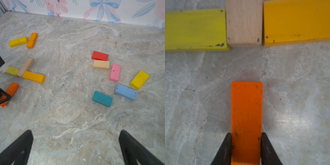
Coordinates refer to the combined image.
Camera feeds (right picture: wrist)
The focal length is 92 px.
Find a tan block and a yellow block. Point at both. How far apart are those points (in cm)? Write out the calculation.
Tan block: at (244, 22), depth ≈ 7.4 cm
Yellow block: at (177, 29), depth ≈ 8.0 cm
Gap in the image plane ≈ 5.8 cm
Depth gap = 8.0 - 7.4 = 0.6 cm
Straight-line distance = √(gap in the image plane² + depth gap²) = √(5.8² + 0.6²) = 5.8 cm
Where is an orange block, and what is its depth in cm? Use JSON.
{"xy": [246, 114], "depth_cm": 8.3}
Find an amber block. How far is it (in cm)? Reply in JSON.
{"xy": [316, 22], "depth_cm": 7.0}
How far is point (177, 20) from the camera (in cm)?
7.8
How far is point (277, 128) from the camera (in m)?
0.104
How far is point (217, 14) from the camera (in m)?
0.075
